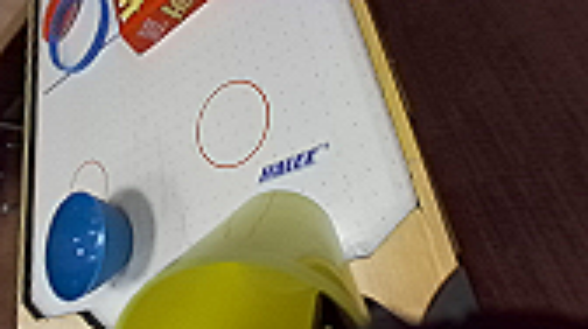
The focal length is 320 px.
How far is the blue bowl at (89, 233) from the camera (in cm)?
48.7
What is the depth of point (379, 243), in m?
0.30
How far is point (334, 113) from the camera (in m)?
0.35
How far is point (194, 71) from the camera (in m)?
0.48
